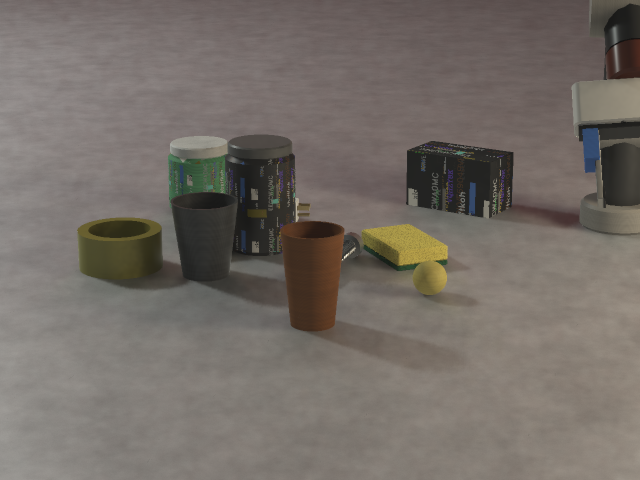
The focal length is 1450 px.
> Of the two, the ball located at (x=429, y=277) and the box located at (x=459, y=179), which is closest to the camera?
ball
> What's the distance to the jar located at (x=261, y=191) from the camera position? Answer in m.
1.79
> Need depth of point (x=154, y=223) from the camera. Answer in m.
1.79
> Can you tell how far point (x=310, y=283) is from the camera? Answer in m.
1.54
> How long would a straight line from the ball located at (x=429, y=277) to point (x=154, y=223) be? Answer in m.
0.36
